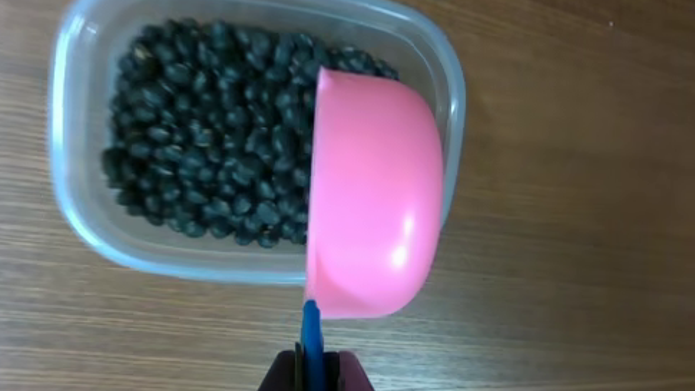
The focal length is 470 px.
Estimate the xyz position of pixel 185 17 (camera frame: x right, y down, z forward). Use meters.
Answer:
(-0.069, -0.075, 0.193)

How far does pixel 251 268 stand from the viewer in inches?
7.53

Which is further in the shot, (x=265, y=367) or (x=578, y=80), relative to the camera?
(x=578, y=80)

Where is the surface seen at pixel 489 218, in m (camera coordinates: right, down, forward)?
(0.092, 0.015, 0.310)

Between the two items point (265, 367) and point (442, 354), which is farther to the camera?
point (442, 354)

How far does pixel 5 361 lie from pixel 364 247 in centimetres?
22.8

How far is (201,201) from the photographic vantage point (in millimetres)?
192

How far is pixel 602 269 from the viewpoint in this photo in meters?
0.350

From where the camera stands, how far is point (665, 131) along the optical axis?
1.138 feet

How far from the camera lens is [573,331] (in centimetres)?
35.2

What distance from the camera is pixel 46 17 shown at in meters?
0.209

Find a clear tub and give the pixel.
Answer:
(79, 83)

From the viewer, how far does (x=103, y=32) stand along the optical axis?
0.162 meters

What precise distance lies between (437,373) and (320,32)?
9.26 inches

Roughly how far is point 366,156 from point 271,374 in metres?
0.055

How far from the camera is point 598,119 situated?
325 mm

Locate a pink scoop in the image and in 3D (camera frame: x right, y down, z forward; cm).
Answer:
(374, 198), at (0.6, 0.1, 11.1)

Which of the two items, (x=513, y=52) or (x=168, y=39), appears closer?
(x=168, y=39)

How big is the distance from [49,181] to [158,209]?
2.94 inches
